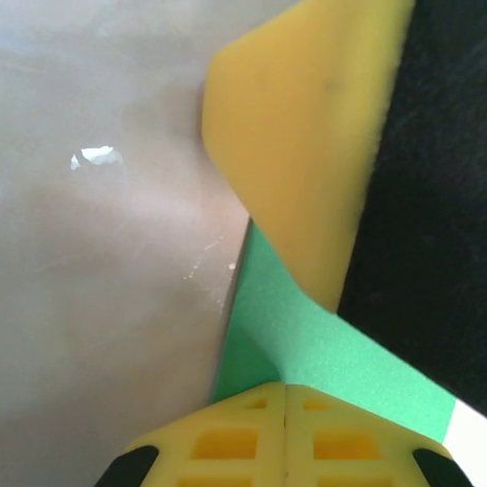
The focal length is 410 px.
Q1. What lateral correction lines the TCP up with the green paper seen at 315,350?
A1. 7 mm to the right

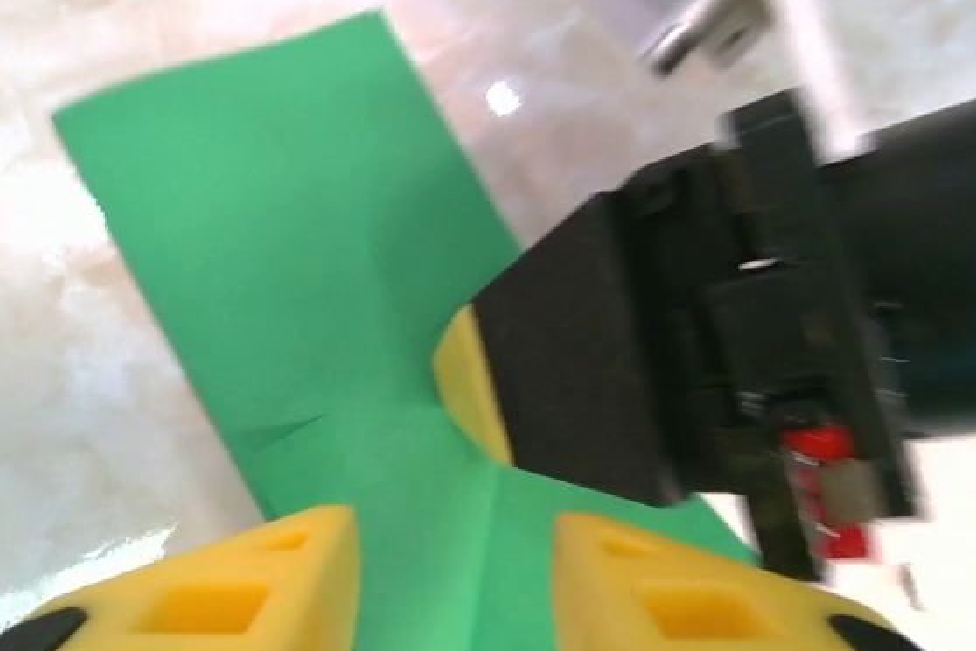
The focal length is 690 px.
Q2. What lateral correction lines the TCP up with the paper seen at 287,249?
1) 44 mm to the left
2) 44 mm to the right
A2. 1

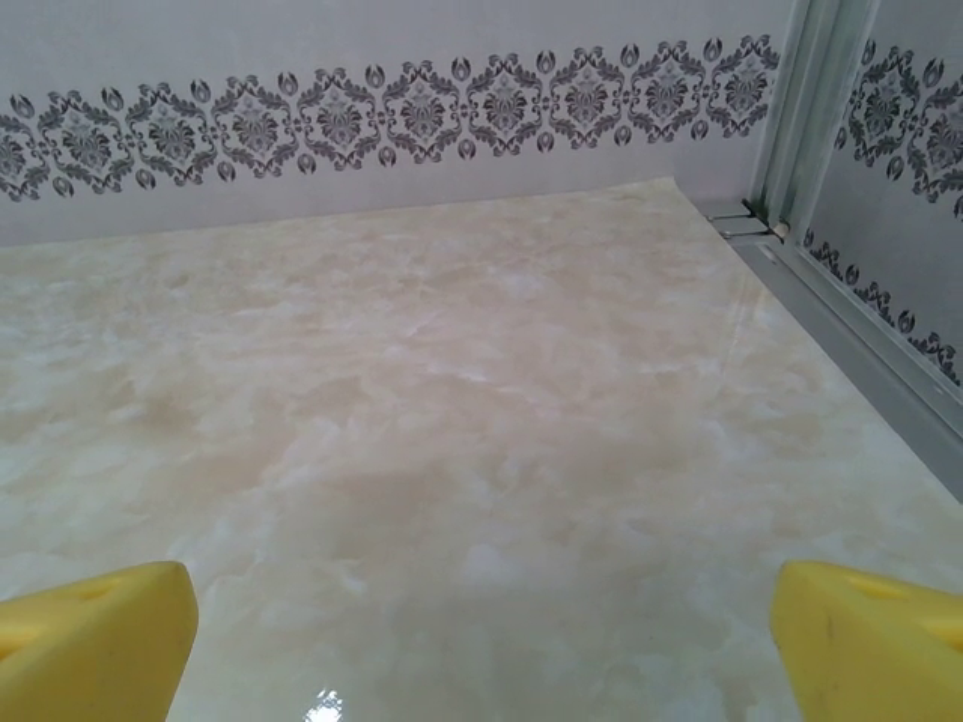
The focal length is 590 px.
Q3. What lateral correction lines the TCP up with the metal rail seen at 858,324?
1) 217 mm to the right
2) 217 mm to the left
A3. 1

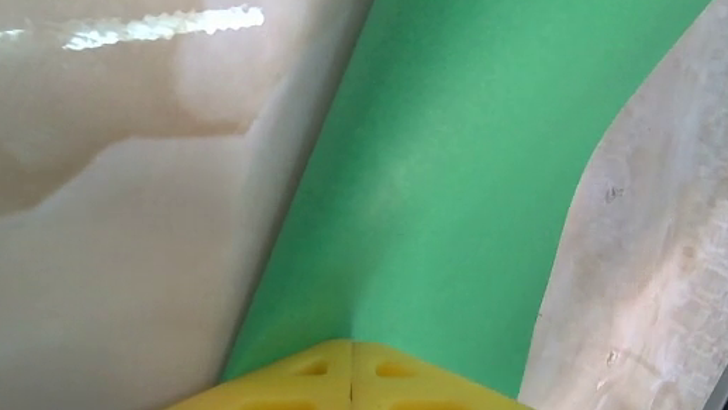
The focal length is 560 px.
Q4. What lateral correction lines the TCP up with the sheet seen at 525,106?
1) 37 mm to the left
2) 37 mm to the right
A4. 2

